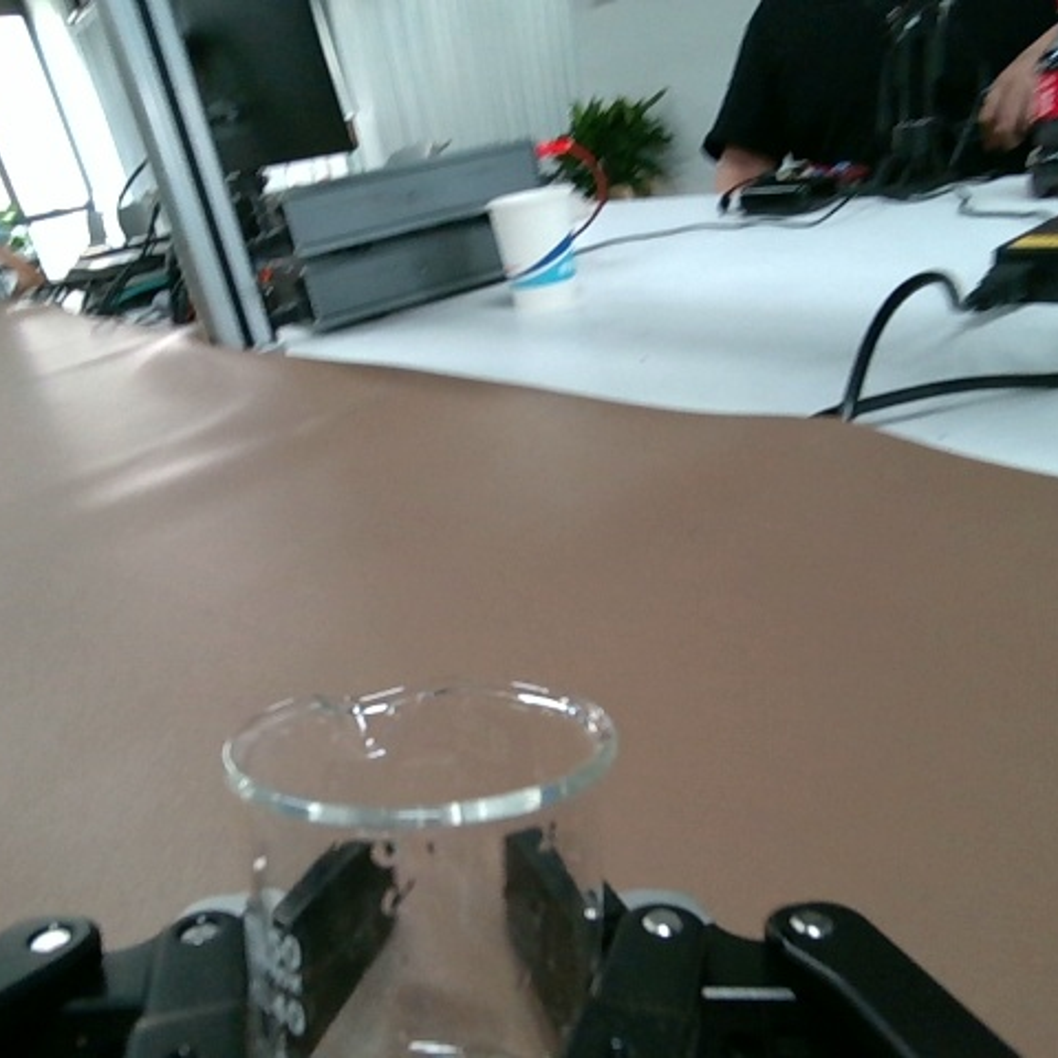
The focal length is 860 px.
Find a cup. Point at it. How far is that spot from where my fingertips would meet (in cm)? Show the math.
Where the fingertips would meet: pixel (453, 843), depth ≈ 16.4 cm
Cup: pixel (424, 913), depth ≈ 10.9 cm
Ahead = object depth − fingertip depth = 10.9 − 16.4 = -5.5 cm
Right of the fingertips ≈ 0.0 cm
Down from the fingertips ≈ -1.1 cm
Total distance = √(ahead² + right² + down²) = √((-5.5)² + 0.0² + (-1.1)²) = 5.6 cm
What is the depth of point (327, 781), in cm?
14.2
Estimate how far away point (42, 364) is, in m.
0.843
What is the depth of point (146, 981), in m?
0.102
